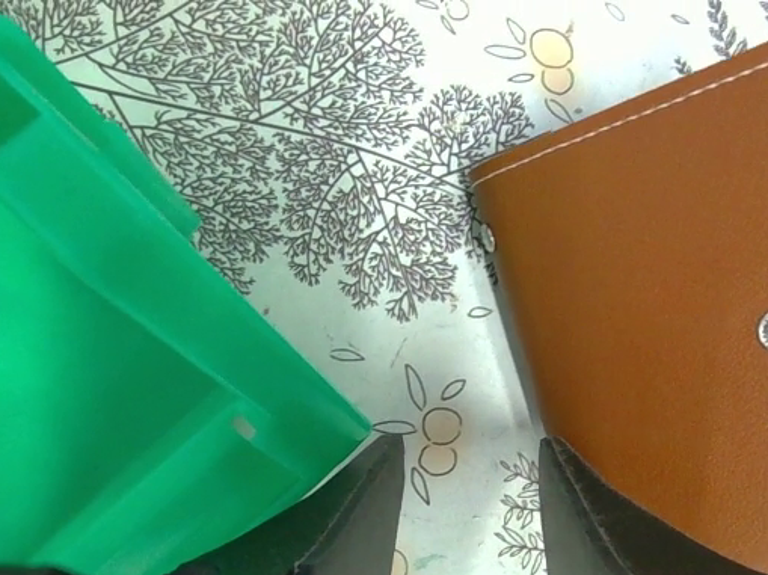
the brown card holder near x=706, y=210 distance (gripper tips): 0.072 m
